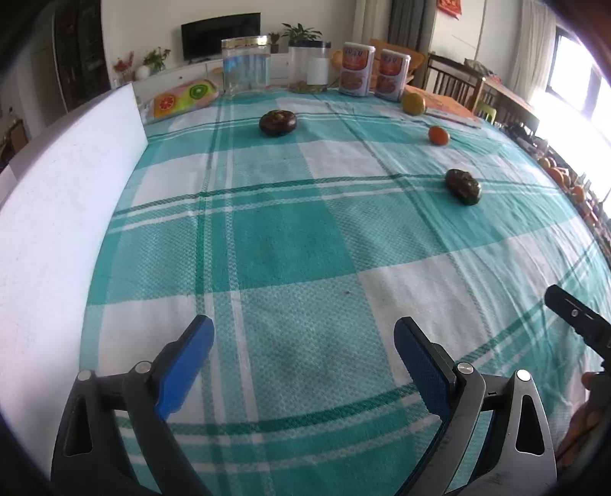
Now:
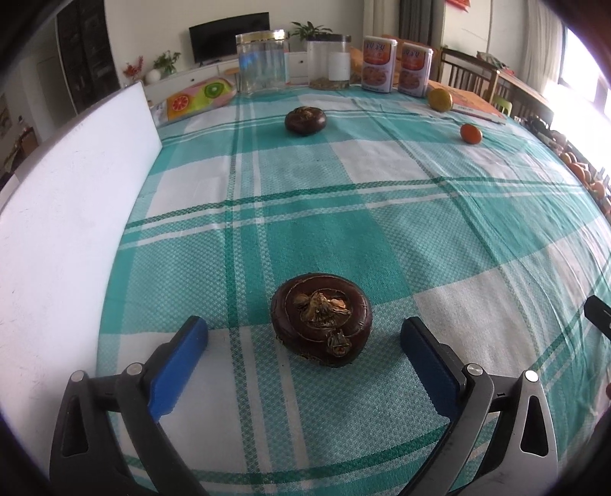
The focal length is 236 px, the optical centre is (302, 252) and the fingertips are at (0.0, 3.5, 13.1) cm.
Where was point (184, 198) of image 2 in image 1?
[165, 190]
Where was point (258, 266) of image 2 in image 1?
[223, 246]
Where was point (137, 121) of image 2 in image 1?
[127, 120]
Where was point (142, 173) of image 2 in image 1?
[129, 167]
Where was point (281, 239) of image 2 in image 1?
[244, 224]
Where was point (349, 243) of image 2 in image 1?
[302, 228]
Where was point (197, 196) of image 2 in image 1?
[176, 188]
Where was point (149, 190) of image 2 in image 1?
[134, 182]
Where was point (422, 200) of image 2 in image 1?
[375, 193]
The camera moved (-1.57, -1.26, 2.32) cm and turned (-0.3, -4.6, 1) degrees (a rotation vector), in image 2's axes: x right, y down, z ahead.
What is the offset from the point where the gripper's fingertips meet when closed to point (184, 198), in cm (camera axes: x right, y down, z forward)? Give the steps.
Match in image 1: (165, 190)
Lens distortion: too large to triangulate
Depth ≈ 17.8 cm
Right of the camera ≈ -10.0 cm
Down from the camera ≈ -4.6 cm
Offset = (right, down, depth) - fingertips = (-10.0, -4.6, 17.8) - (0.0, 3.5, 13.1) = (-10.0, -8.1, 4.7) cm
If I closed now, would that point be between the fingertips? no
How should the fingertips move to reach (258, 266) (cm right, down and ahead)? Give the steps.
Match in image 1: (223, 246)
Lens distortion: small
Without the rotation = (223, 246) rotated by (0.3, 4.6, -1) degrees = (243, 246)
Parallax in y = 246 - 266 = -20 px
Pixels from centre = 246 - 252 = -6 px
Depth = (focal length · move down - pixels from centre · move ahead) / parallax = (236 · (-1.26) - (-6) · 2.32) / (-20) = (-297.36 - (-13.92)) / (-20) = -283.44 / (-20) = 14.2 cm
Right of the camera = (x - centre x) · depth / focal length = (258 - 302) · 14.2 / 236 = -2.6 cm
Down from the camera = (y - centre y) · depth / focal length = (266 - 252) · 14.2 / 236 = 0.8 cm
Offset = (right, down, depth) - fingertips = (-2.6, 0.8, 14.2) - (0.0, 3.5, 13.1) = (-2.6, -2.7, 1.1) cm
If I closed now, would that point be between the fingertips? no
